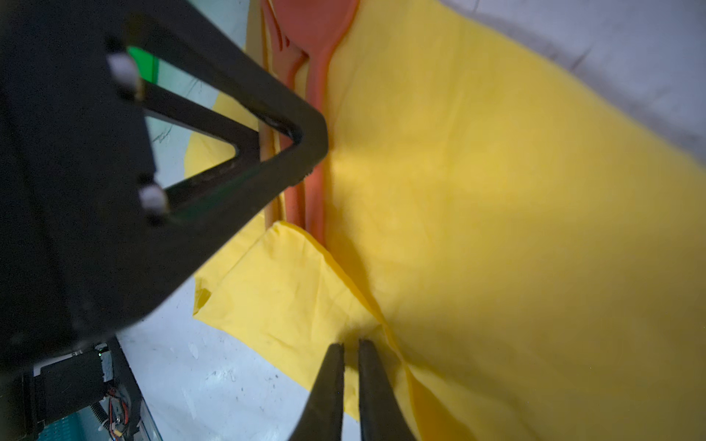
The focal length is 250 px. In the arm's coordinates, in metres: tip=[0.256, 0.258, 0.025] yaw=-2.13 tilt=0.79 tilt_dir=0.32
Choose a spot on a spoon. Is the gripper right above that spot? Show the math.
Spoon: at (317, 38)
Spot straight below the gripper: (353, 348)
Error right in the image ≈ -0.011 m
Error up in the image ≈ 0.116 m
Image right, in the arm's axes = (cos(yaw), sin(yaw)) = (cos(-2.13), sin(-2.13)) = (-0.531, -0.848)
Image up, in the arm's axes = (-sin(yaw), cos(yaw)) = (0.848, -0.531)
Move = error right · image right + error up · image up = -0.011 · (-0.531, -0.848) + 0.116 · (0.848, -0.531) = (0.104, -0.052) m
Goal = tip + move = (0.256, 0.258) + (0.104, -0.052) = (0.360, 0.206) m
Length of the move = √(0.104² + (-0.052)²) = 0.116 m
Lined up (within 0.02 m)? 0.116 ≥ 0.02, so no
